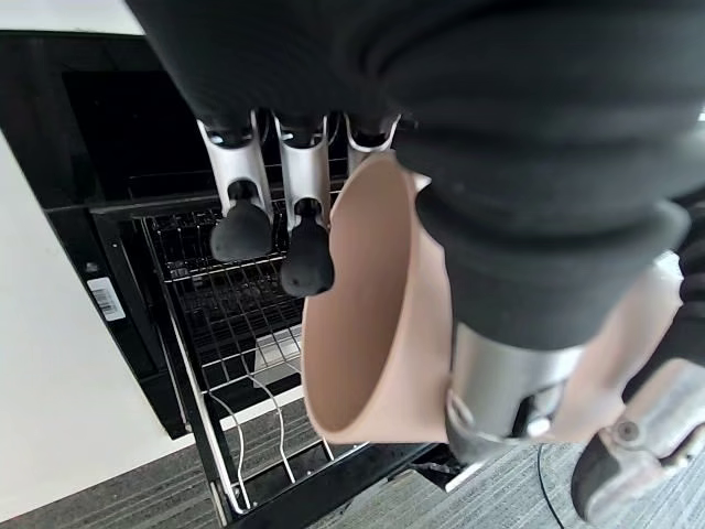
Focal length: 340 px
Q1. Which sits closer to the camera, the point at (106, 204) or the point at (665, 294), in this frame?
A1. point at (665, 294)

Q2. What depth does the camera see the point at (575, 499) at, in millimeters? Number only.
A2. 109

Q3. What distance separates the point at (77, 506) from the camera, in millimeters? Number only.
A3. 604

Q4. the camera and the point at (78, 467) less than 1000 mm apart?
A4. yes

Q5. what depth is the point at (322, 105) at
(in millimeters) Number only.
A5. 75

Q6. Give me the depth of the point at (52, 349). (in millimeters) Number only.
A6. 343

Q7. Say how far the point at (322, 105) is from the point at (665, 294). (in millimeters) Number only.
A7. 106

